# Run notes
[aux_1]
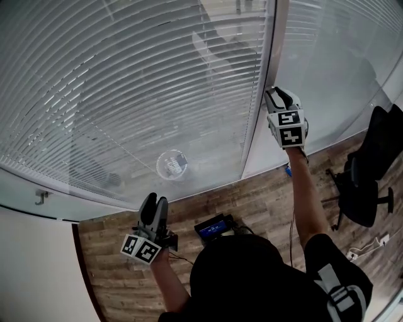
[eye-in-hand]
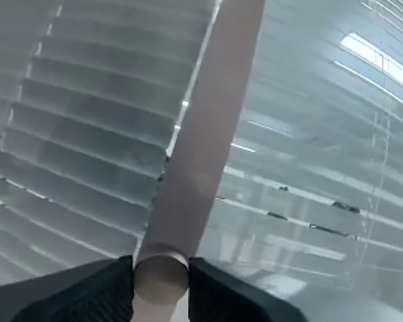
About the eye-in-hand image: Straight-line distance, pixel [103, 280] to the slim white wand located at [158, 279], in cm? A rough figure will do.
~4 cm
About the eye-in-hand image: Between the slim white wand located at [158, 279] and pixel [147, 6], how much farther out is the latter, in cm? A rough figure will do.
~5 cm
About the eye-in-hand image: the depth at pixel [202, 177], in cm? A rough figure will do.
~12 cm
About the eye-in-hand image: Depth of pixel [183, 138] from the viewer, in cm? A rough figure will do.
~12 cm
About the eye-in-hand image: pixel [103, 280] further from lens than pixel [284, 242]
no
